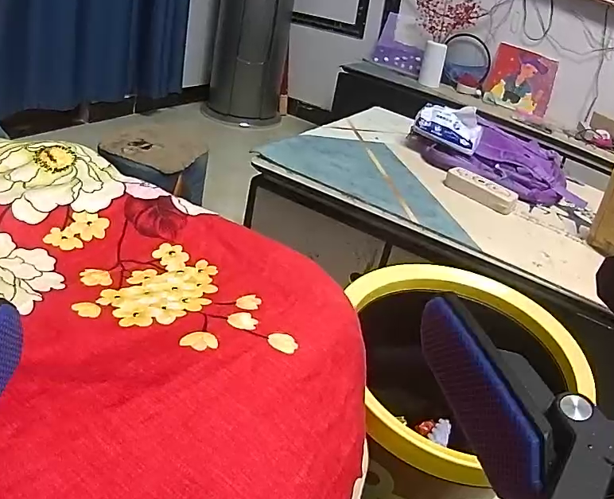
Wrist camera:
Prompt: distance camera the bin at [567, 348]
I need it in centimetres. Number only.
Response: 44.6

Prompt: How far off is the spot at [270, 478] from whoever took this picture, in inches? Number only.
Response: 8.3

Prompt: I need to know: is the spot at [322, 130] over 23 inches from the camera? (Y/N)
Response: Y.

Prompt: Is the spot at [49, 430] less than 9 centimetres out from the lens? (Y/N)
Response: N.

